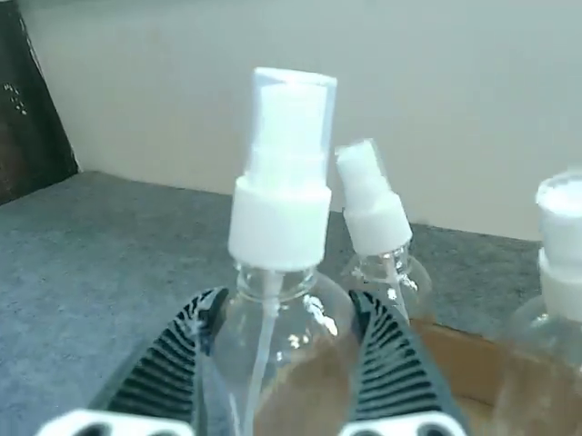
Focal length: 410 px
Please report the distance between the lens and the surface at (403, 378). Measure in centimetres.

Roughly 8.7cm.

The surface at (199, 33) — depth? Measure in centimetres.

Estimated at 40.7cm.

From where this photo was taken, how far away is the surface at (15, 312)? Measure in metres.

Its depth is about 0.330m.

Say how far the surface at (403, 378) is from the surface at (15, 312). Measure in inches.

Estimated: 13.9in.

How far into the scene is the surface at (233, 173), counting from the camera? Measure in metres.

0.470m from the camera.

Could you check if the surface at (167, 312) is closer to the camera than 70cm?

Yes

